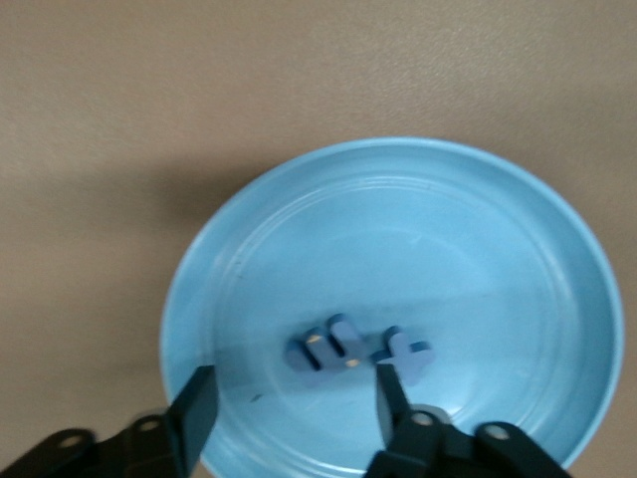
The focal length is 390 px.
* **TCP lateral offset to the blue plate near [430, 238]:** 60 mm to the right
* **end effector to the blue plate near [430, 238] axial:** 15 mm
* **the blue plate near [430, 238] vertical alignment error from the tool axis, hand camera:** 59 mm up
